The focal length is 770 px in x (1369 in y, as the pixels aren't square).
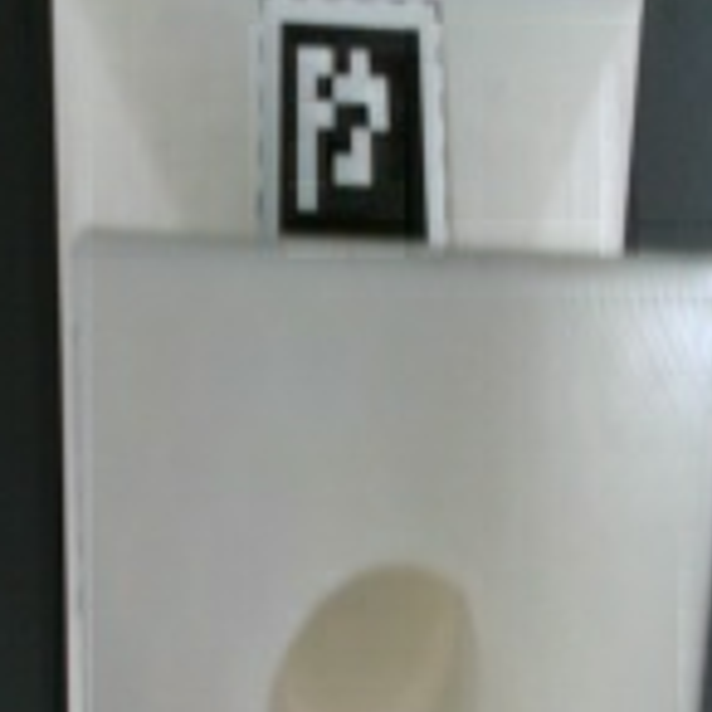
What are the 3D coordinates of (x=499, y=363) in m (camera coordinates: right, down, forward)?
(0.012, 0.000, 0.067)

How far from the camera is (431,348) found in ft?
0.217

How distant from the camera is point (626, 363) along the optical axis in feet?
0.223

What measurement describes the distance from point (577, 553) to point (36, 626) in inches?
3.90

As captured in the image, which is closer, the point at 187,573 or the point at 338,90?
the point at 187,573

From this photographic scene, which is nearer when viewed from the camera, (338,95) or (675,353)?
(675,353)

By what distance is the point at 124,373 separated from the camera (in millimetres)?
63

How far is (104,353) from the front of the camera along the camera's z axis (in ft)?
0.207

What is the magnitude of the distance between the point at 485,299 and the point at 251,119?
0.175 ft

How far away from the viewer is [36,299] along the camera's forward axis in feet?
0.409

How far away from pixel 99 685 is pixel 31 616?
74 mm

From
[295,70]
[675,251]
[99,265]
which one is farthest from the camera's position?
[675,251]

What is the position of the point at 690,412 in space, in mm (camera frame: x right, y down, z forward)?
(29, 3, 69)

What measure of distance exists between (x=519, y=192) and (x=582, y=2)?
18 mm

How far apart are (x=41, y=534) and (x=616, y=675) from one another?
0.319ft

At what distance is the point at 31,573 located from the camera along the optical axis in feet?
0.427

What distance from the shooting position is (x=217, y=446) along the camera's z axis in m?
0.065

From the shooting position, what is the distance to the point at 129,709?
67mm

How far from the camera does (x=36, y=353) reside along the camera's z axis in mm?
126

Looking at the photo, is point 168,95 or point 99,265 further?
point 168,95

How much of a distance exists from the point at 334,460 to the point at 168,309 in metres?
0.016

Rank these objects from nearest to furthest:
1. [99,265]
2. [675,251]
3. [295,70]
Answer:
[99,265] → [295,70] → [675,251]

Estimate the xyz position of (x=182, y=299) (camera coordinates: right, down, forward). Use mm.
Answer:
(-14, -3, 63)
